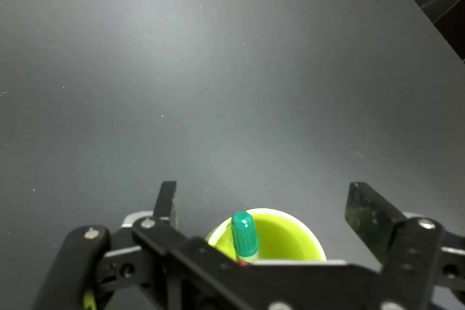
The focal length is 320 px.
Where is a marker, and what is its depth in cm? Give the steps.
Location: (244, 233)
Endpoints: (233, 240), (256, 235)
Span in pixels = sqrt((256 - 233)^2 + (240 - 235)^2) = 24 px
Actual span ≈ 1.6 cm
Depth = focal length * actual span / span in pixels = 320 * 1.6 / 24 = 21.3 cm
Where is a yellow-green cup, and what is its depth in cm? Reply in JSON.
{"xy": [288, 241], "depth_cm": 24.2}
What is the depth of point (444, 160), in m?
0.344
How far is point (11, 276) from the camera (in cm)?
28.4
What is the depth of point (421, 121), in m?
0.355
